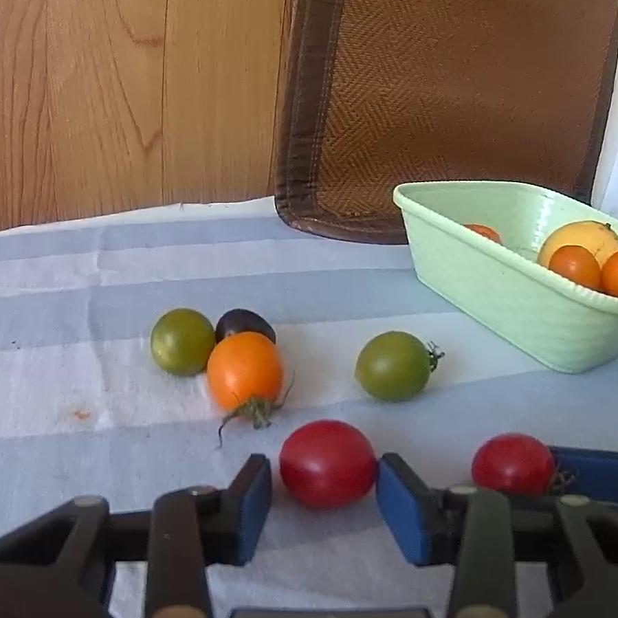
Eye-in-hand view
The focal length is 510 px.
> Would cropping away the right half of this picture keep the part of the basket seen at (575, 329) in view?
no
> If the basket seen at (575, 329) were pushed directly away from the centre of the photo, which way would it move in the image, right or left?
right
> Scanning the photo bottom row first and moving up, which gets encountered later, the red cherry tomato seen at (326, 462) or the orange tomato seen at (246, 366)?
the orange tomato
